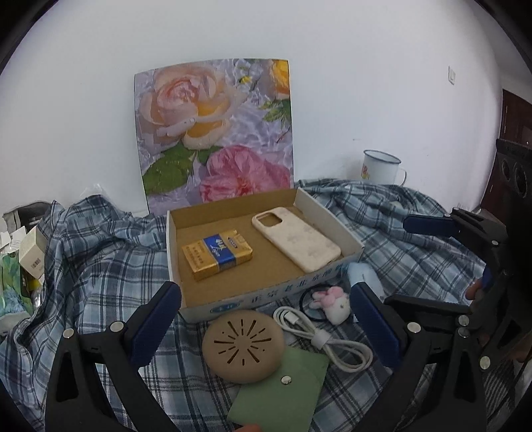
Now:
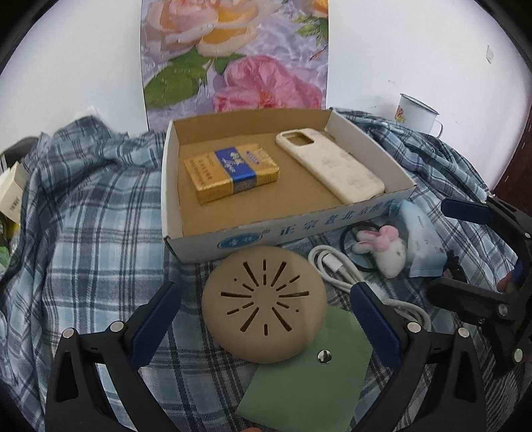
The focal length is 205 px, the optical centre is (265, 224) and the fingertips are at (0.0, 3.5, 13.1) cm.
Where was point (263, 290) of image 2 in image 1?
[241, 338]
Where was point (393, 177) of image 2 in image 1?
[347, 242]
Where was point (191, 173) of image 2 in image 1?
[188, 258]
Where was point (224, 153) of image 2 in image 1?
[211, 240]
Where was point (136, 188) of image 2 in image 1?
[145, 265]
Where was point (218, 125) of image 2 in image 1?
[205, 212]
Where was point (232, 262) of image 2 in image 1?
[220, 321]
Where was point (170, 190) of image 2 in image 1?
[173, 270]
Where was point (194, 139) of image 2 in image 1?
[187, 224]
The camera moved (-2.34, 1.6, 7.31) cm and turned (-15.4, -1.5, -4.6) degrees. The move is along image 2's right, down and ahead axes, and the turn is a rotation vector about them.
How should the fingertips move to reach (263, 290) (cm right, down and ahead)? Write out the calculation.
In image 1: (241, 338)
Lens distortion: too large to triangulate
Estimated depth ~ 12.3 cm
Right of the camera = (x - centre x) * depth / focal length = (263 - 265) * 12.3 / 205 = -0.1 cm
Down from the camera = (y - centre y) * depth / focal length = (290 - 224) * 12.3 / 205 = 4.0 cm
From the fingertips = (right, down, depth) - fingertips = (-0.1, 4.0, 12.3) - (0.0, 3.5, 13.1) = (-0.1, 0.5, -0.8) cm
Would closing now pinch that exact spot? yes
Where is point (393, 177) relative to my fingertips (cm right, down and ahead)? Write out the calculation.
In image 1: (347, 242)
Lens distortion: too large to triangulate
Estimated depth ~ 19.9 cm
Right of the camera ~ 14.9 cm
Down from the camera ~ -5.5 cm
From the fingertips = (right, down, depth) - fingertips = (14.9, -5.5, 19.9) - (0.0, 3.5, 13.1) = (14.9, -9.0, 6.8) cm
Would closing now pinch that exact spot? no
